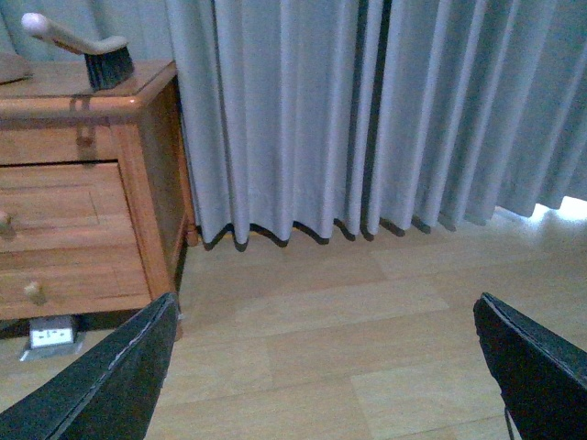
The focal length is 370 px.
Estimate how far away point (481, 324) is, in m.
0.097
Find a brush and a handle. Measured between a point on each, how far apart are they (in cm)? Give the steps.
Brush: at (108, 63), depth: about 59.4 cm
Handle: at (33, 291), depth: about 62.2 cm
Offset in the image plane: about 40.5 cm
Depth offset = 62.2 - 59.4 = 2.8 cm
Total distance = sqrt(offset in the image plane^2 + depth offset^2) = sqrt(40.5^2 + 2.8^2) = 40.6 cm
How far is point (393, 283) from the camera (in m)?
0.957
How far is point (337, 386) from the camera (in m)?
0.703
